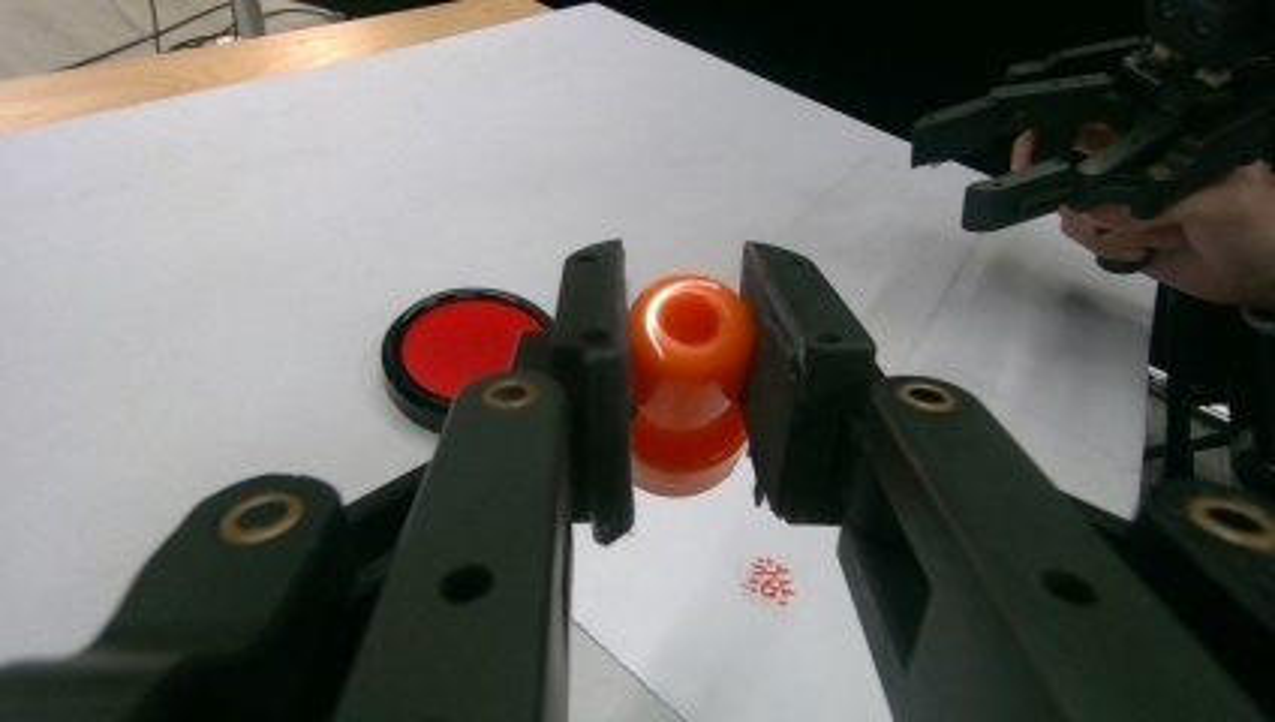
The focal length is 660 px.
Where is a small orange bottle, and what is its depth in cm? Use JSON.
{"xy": [687, 317], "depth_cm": 9.7}
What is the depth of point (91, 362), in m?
0.22
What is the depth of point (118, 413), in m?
0.21
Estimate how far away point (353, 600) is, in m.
0.06
